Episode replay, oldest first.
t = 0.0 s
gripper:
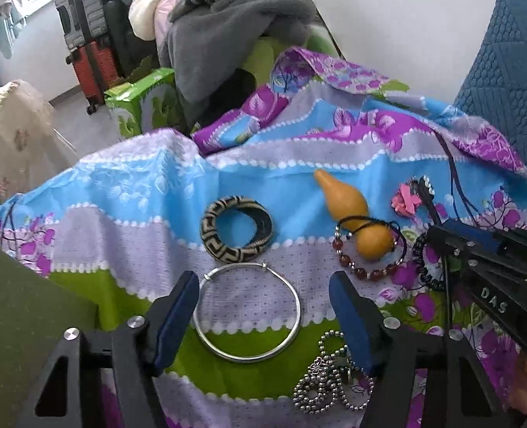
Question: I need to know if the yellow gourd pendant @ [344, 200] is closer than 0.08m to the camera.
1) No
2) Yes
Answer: 1)

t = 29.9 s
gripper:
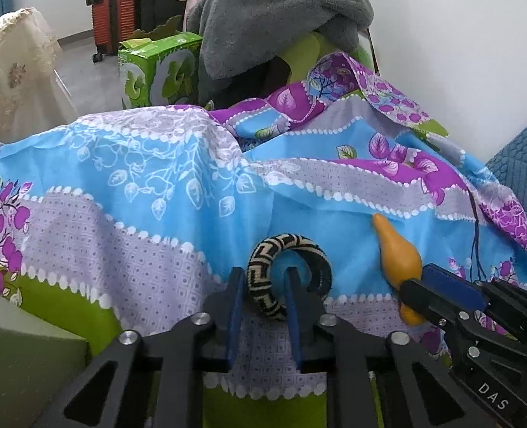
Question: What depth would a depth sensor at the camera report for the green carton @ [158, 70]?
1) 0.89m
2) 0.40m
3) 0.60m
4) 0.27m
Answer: 2)

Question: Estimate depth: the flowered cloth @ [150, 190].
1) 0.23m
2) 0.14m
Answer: 2)

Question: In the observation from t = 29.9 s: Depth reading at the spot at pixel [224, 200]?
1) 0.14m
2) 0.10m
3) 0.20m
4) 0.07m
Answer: 1)

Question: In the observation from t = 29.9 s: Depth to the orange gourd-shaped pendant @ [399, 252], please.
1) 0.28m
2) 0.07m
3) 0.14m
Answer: 3)

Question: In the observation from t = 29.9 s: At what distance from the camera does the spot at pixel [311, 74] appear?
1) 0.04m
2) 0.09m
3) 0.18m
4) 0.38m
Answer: 4)

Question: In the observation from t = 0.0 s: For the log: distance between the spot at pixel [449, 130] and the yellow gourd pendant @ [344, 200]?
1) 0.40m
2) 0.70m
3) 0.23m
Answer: 3)

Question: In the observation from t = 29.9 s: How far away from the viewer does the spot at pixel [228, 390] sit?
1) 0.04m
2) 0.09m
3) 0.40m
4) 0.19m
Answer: 2)

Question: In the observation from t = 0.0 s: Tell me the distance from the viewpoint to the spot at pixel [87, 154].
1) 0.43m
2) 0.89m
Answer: 2)

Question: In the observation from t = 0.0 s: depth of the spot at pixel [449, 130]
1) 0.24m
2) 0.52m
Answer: 1)

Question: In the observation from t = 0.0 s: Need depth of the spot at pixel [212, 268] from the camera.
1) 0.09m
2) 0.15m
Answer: 2)

